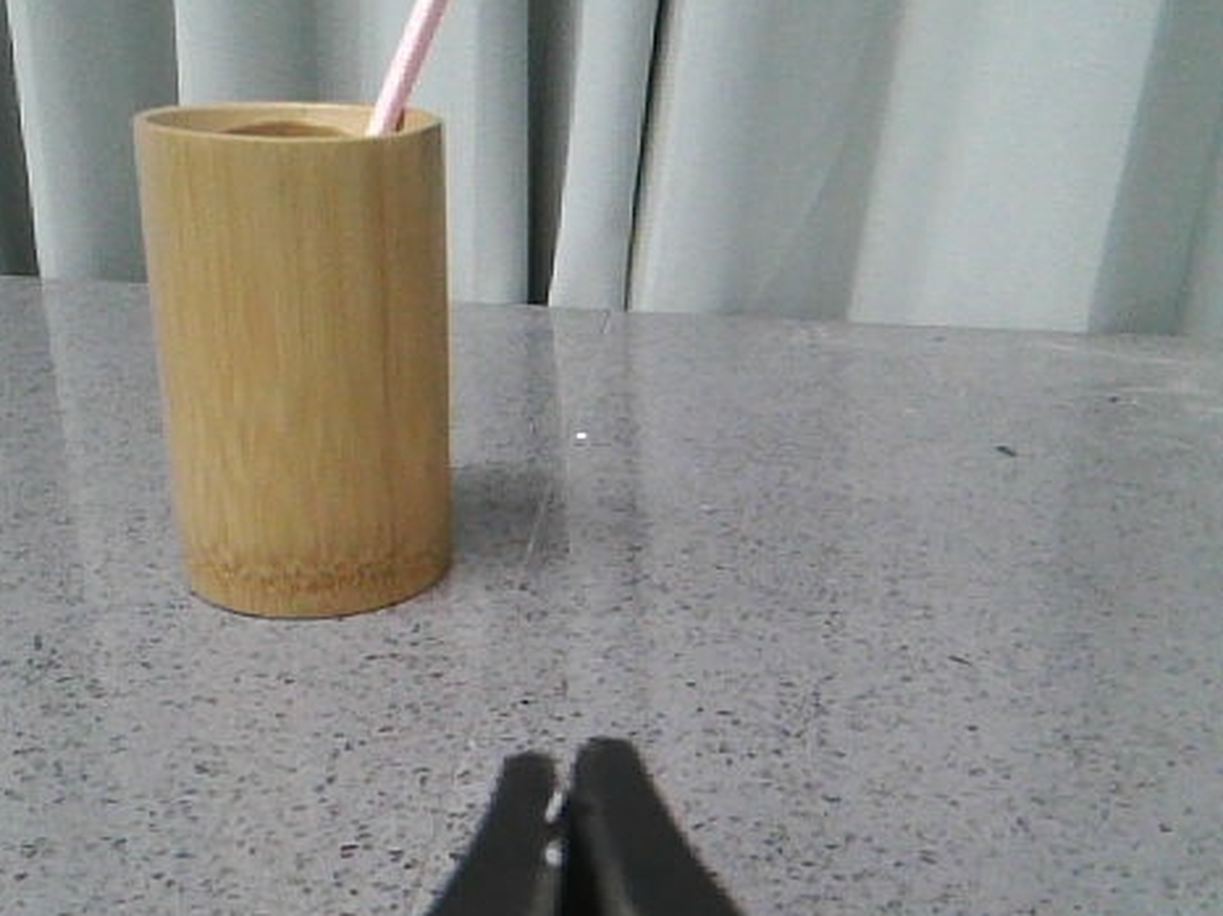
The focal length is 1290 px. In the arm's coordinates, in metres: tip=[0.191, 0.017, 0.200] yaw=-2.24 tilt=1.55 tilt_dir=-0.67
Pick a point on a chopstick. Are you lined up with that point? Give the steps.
Chopstick: pixel (431, 3)
Where the gripper would land if lowered straight down: below the image
Error right in the image ≈ -0.039 m
Error up in the image ≈ 0.291 m
Image right, in the arm's axes = (cos(yaw), sin(yaw)) = (cos(-2.24), sin(-2.24)) = (-0.620, -0.784)
Image up, in the arm's axes = (-sin(yaw), cos(yaw)) = (0.784, -0.620)
Move = error right × image right + error up × image up = -0.039 × (-0.620, -0.784) + 0.291 × (0.784, -0.620) = (0.252, -0.150) m
Goal = tip + move = (0.191, 0.017) + (0.252, -0.150) = (0.443, -0.133) m
Distance to move = √(0.252² + (-0.150)²) = 0.293 m
Lined up (within 0.02 m)? 0.293 ≥ 0.02, so no
